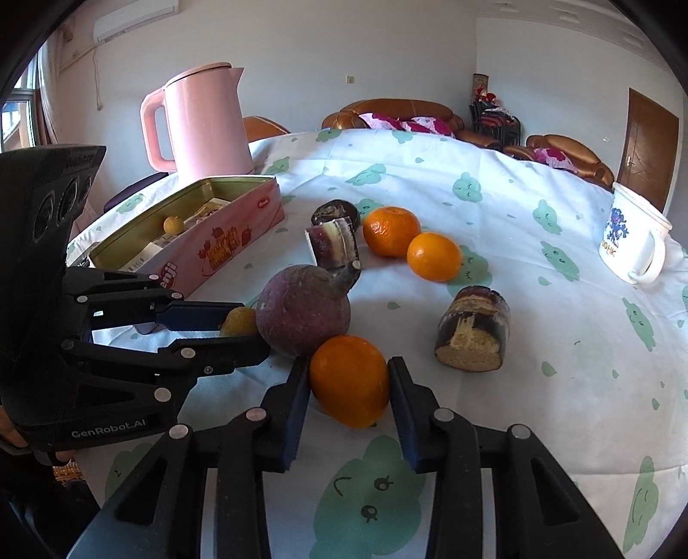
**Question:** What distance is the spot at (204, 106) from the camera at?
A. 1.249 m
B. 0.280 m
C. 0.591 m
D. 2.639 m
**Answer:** B

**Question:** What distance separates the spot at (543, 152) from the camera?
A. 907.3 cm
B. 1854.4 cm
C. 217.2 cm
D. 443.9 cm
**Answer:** C

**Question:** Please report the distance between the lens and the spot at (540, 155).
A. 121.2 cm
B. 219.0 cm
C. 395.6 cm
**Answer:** B

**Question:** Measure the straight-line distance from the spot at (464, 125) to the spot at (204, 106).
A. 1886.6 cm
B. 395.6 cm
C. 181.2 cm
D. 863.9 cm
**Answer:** B

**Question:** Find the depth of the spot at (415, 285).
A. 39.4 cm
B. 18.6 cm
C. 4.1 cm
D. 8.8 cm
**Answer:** B

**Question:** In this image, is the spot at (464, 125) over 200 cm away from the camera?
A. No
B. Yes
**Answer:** B

